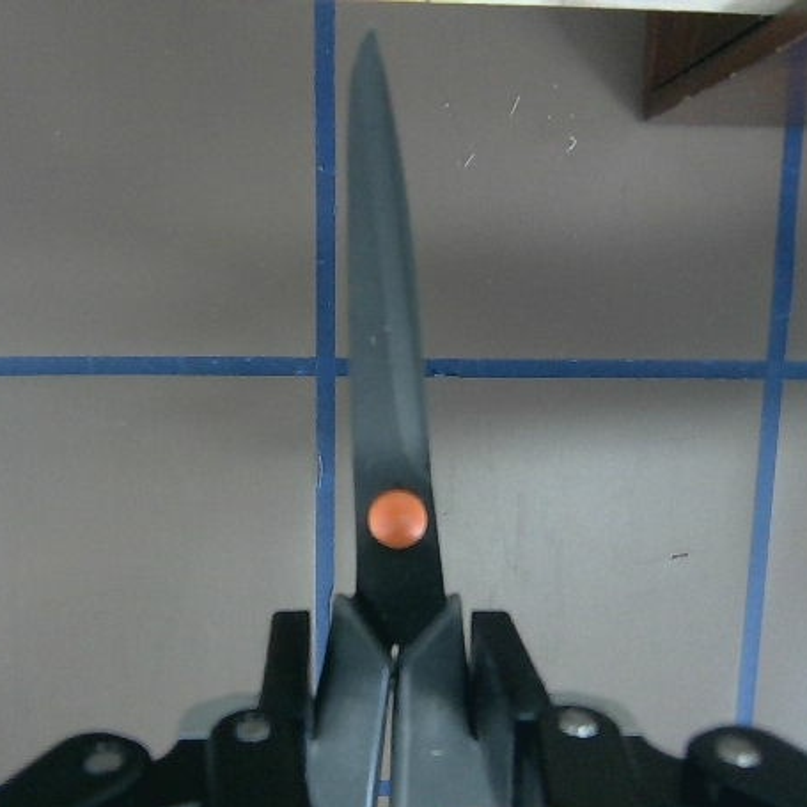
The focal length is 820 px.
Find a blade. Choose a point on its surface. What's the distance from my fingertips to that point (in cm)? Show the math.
Where the fingertips would meet: at (389, 722), depth ~ 16.0 cm
Blade: at (398, 580), depth ~ 13.8 cm
Forward = object depth - fingertip depth = 13.8 - 16.0 = -2.2 cm
Right of the fingertips ~ 0.0 cm
Down from the fingertips ~ -3.2 cm
Total distance = sqrt(forward**2 + right**2 + down**2) = sqrt((-2.2)**2 + 0.0**2 + (-3.2)**2) = 3.9 cm
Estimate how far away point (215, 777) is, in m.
0.102
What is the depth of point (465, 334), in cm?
43.3
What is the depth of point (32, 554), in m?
0.443
